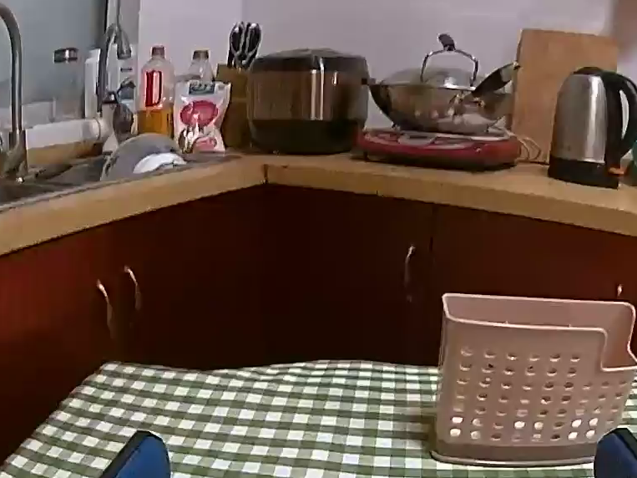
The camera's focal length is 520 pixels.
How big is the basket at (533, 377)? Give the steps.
Physical size ~ 15.7 cm
Opposite edges: (533, 464), (541, 298)
Size in pixels = sqrt((541 - 533)**2 + (464 - 298)**2) = 166 px
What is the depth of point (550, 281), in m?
0.812
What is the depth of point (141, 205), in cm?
71.3
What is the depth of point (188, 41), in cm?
136.8
